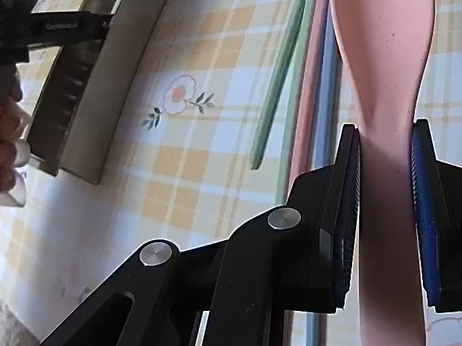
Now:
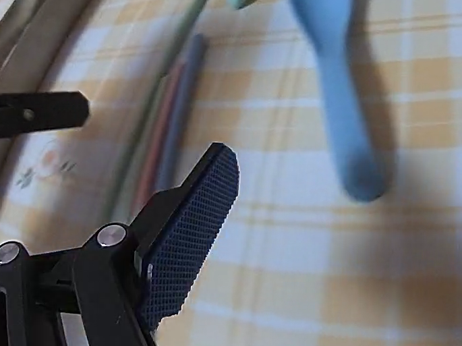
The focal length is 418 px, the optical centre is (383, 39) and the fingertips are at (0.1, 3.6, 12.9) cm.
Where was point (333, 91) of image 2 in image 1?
out of view
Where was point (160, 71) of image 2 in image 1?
out of view
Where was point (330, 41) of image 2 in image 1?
out of view
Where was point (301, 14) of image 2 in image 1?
out of view
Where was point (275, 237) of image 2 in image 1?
[453, 132]
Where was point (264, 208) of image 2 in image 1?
[439, 106]
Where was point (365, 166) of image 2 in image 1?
out of view
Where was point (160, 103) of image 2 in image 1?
[309, 22]
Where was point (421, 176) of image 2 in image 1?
out of view
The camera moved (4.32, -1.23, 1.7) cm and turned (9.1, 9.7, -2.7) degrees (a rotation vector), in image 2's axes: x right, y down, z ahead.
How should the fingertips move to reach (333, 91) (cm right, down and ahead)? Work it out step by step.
Match in image 1: out of view, so can't triangulate
Depth ≈ 17.7 cm
Right of the camera = (x - centre x) × depth / focal length = (333 - 383) × 17.7 / 418 = -2.1 cm
Down from the camera = (y - centre y) × depth / focal length = (91 - 39) × 17.7 / 418 = 2.2 cm
From the fingertips = (right, down, depth) - fingertips = (-2.1, 2.2, 17.7) - (0.1, 3.6, 12.9) = (-2.2, -1.4, 4.8) cm
Between the fingers? no
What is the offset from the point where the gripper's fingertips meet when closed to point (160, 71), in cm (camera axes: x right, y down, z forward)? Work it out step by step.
Match in image 1: out of view, so can't triangulate
Depth ≈ 23.7 cm
Right of the camera ≈ -14.1 cm
Down from the camera ≈ 2.0 cm
From the fingertips = (right, down, depth) - fingertips = (-14.1, 2.0, 23.7) - (0.1, 3.6, 12.9) = (-14.2, -1.6, 10.8) cm
Between the fingers? no
